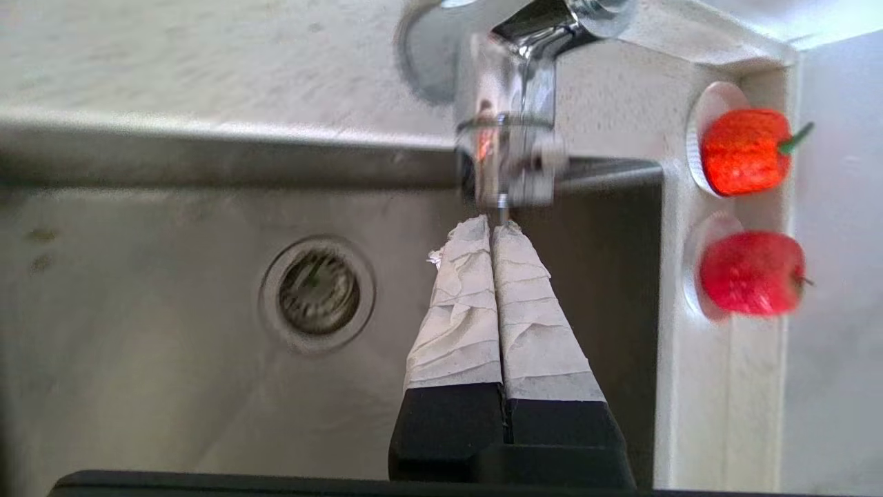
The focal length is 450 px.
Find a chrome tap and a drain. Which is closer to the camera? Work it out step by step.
Chrome tap: at (498, 87), depth ≈ 19.6 cm
Drain: at (317, 288), depth ≈ 45.9 cm
Compare the depths: 19.6 < 45.9
Closer to the camera: chrome tap
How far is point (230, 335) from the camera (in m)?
0.413
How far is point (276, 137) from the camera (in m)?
0.224
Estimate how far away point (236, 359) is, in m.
0.416
